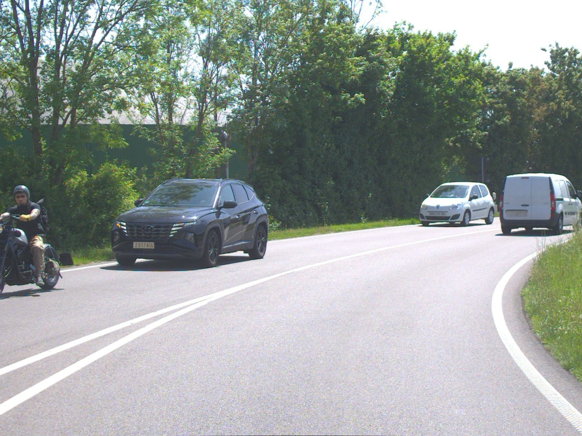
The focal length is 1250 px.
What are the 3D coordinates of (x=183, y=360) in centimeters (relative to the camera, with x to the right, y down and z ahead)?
(-93, 123, 1081)

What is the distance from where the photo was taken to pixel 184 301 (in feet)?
53.1

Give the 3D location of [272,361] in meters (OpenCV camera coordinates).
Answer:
(-0.17, 1.25, 10.94)

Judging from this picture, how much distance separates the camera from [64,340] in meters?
12.1

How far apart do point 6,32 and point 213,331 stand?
18938 mm

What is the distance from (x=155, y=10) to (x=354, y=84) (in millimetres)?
14687

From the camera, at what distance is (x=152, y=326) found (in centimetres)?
1329

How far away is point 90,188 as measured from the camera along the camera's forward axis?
28970 mm

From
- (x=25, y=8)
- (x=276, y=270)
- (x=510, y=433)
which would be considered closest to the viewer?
(x=510, y=433)

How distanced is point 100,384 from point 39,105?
18.6m

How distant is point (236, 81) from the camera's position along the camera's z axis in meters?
35.1

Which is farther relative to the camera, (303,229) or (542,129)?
(542,129)

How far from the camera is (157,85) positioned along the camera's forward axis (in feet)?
98.7

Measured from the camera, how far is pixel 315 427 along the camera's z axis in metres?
7.93

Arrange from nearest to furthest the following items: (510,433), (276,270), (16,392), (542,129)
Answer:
(510,433) → (16,392) → (276,270) → (542,129)

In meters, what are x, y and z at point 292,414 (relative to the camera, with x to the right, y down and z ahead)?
(0.01, 1.32, 8.41)

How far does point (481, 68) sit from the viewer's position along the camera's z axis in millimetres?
48416

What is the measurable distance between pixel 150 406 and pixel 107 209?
21512 millimetres

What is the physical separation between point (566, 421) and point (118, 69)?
24.8m

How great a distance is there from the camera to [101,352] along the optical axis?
37.3 ft

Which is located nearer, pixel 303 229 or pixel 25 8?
pixel 25 8

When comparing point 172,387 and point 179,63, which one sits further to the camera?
point 179,63

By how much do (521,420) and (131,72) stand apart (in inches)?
953
